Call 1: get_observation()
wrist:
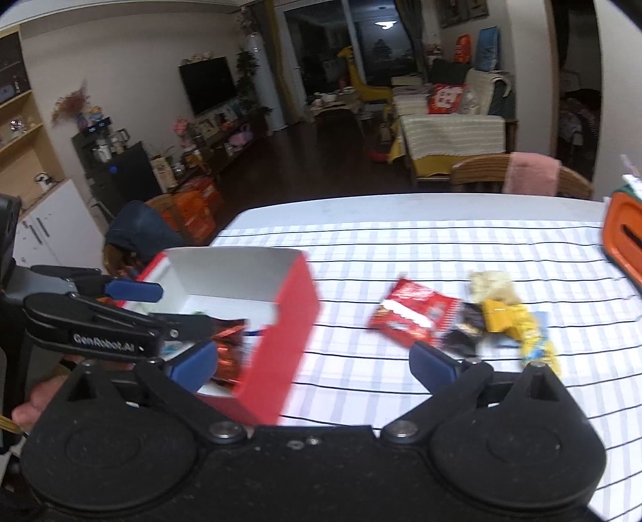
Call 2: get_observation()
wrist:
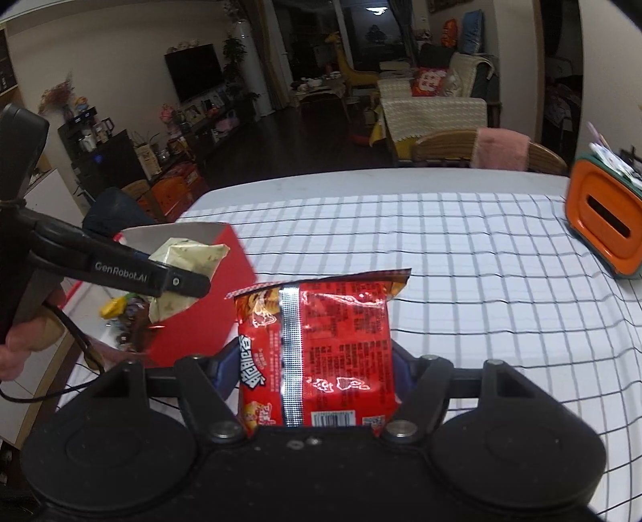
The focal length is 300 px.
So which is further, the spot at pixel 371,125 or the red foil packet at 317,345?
The spot at pixel 371,125.
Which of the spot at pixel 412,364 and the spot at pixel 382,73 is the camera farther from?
The spot at pixel 382,73.
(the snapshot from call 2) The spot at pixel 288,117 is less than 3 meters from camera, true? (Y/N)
N.
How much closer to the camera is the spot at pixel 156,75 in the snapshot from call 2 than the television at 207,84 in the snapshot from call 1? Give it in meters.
0.67 meters.
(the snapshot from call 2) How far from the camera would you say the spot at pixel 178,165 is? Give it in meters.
2.44 meters.
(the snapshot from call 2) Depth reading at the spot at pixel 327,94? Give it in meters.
2.97 meters.
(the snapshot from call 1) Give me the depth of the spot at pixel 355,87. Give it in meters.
3.87 meters.
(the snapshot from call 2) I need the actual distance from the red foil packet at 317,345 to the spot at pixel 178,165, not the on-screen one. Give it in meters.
2.84 meters.
